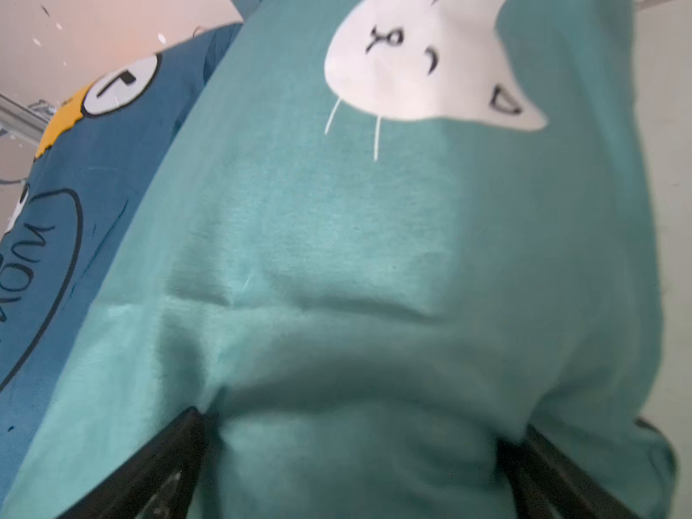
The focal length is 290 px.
- the spot at pixel <238, 137> or the spot at pixel <392, 102> nearer camera: The spot at pixel <392, 102>
- depth order the spot at pixel <283, 119> vs the spot at pixel <166, 478> - farther: The spot at pixel <283, 119>
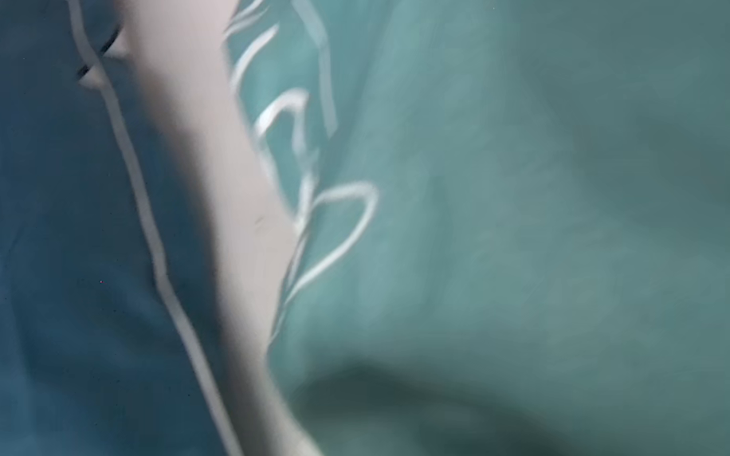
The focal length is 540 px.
- the spot at pixel <313, 206> or the spot at pixel <246, 247> nearer camera: The spot at pixel <313, 206>
- depth order the spot at pixel <318, 258> vs the spot at pixel <159, 3> - farther: The spot at pixel <159, 3>
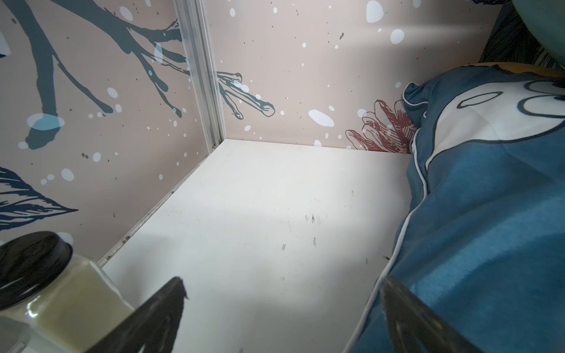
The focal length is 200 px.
- the spot at pixel <209, 316> or the spot at pixel <368, 100> nearer camera: The spot at pixel <209, 316>
- depth order the spot at pixel <329, 142> vs the spot at pixel <126, 268> - farther: The spot at pixel <329, 142>
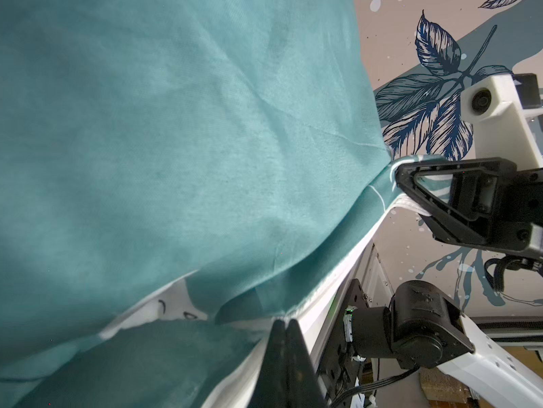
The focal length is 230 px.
- the spot at pixel <419, 53> or the spot at pixel <288, 389> nearer camera: The spot at pixel <288, 389>
- depth order the spot at pixel <281, 44> vs the spot at pixel <425, 103> - farther: The spot at pixel <425, 103>
